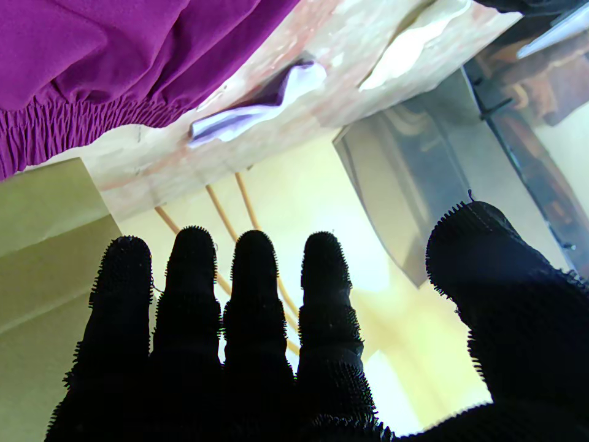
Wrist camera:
[request] Which is at less depth: point <43, 320> or point <106, 42>?
[reply] point <106, 42>
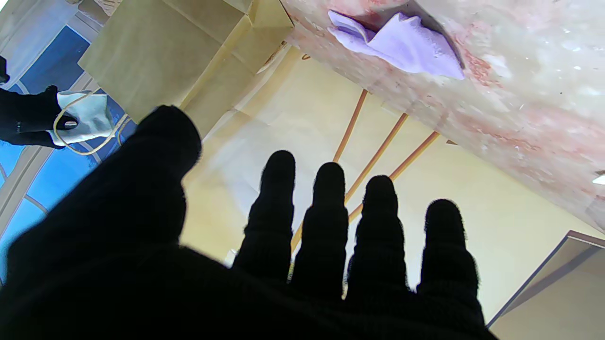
[request] Which is at less depth: point <12, 112> or point <267, 125>?
[reply] point <12, 112>
